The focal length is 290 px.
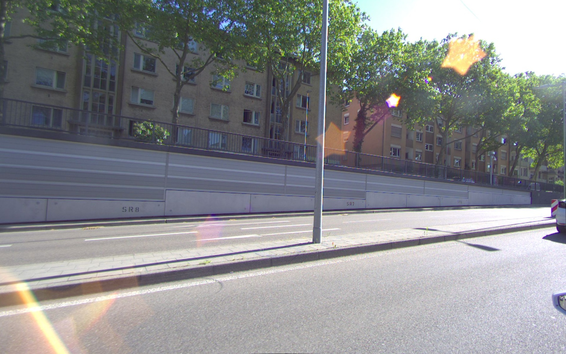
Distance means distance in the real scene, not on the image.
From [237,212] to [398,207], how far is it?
11.1m

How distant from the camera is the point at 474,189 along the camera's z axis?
83.4ft

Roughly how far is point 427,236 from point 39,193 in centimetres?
1281

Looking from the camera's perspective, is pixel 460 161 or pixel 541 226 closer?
pixel 541 226

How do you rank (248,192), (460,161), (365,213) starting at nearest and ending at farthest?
1. (248,192)
2. (365,213)
3. (460,161)

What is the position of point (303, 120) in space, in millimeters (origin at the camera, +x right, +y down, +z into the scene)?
(2124, -6489, 33233)

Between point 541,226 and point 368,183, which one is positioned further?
point 368,183

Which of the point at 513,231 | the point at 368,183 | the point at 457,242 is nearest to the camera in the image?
the point at 457,242

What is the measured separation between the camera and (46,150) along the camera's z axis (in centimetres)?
1056

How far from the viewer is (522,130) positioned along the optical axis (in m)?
38.4

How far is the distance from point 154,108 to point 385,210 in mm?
20461

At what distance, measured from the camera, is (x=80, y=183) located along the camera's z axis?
36.4ft

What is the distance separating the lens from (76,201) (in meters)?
11.0

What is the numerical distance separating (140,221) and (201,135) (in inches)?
659

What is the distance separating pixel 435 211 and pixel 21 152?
66.8ft

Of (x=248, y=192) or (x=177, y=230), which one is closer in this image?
(x=177, y=230)

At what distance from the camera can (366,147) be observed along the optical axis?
42135 mm

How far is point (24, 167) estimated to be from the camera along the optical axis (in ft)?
33.7

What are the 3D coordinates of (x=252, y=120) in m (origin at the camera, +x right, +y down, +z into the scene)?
(-3.32, -5.80, 29.88)

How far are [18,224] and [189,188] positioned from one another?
19.1 feet

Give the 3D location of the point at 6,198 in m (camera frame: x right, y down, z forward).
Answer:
(-9.60, 0.64, 9.98)

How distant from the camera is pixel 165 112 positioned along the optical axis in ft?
84.0

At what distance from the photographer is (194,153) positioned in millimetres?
13223
